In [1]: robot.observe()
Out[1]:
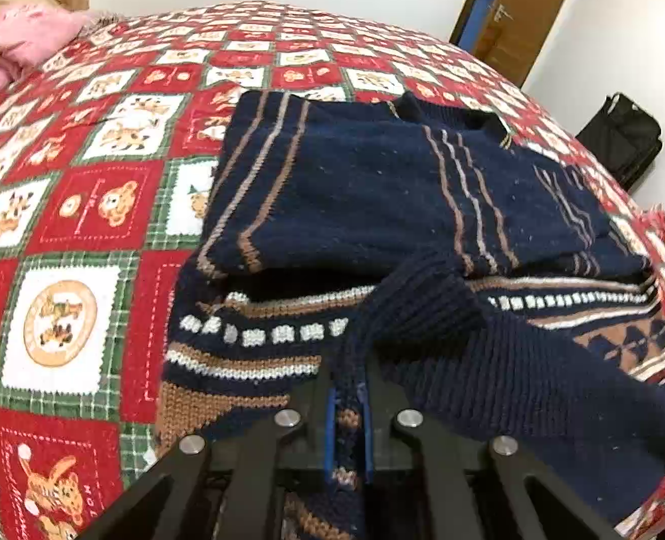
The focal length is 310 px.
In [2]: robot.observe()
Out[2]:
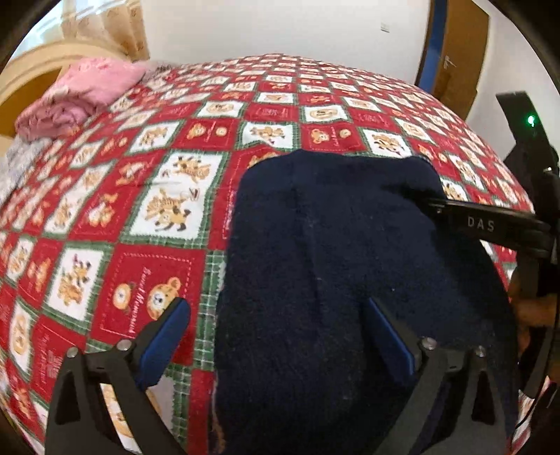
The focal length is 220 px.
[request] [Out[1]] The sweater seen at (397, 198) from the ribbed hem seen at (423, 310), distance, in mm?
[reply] I get 72 millimeters.
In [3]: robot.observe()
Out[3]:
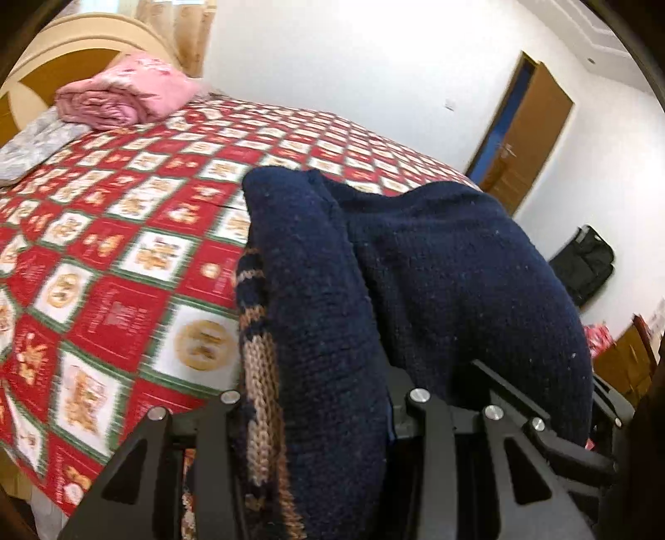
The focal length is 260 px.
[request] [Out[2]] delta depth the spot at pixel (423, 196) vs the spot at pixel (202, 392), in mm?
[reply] My estimate is 40 millimeters.
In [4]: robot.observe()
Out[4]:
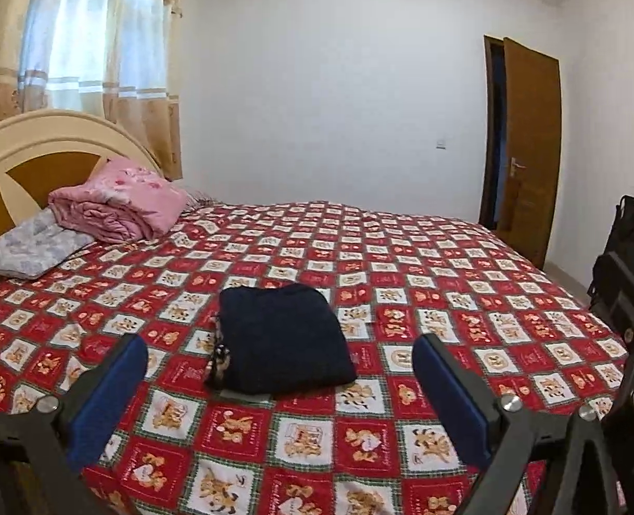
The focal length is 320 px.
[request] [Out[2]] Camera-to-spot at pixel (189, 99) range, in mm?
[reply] Close to 397 millimeters.
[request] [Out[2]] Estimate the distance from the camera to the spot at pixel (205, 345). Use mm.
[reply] Depth: 132 millimeters.
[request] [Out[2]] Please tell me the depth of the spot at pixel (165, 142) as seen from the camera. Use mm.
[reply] Roughly 284 millimeters.
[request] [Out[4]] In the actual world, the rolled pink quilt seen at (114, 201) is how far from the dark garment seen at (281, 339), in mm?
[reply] 922 millimeters or so.
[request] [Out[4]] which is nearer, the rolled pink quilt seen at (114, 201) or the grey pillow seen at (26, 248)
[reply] That would be the grey pillow.
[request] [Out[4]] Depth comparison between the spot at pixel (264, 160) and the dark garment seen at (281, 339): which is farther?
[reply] Farther: the spot at pixel (264, 160)
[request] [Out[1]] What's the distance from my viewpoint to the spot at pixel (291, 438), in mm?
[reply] That's 71 millimeters.
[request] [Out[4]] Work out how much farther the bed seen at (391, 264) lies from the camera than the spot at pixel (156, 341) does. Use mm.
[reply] Around 452 millimeters, I think.
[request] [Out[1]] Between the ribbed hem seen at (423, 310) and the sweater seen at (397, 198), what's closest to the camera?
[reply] the ribbed hem
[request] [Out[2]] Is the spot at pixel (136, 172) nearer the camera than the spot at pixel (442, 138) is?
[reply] yes
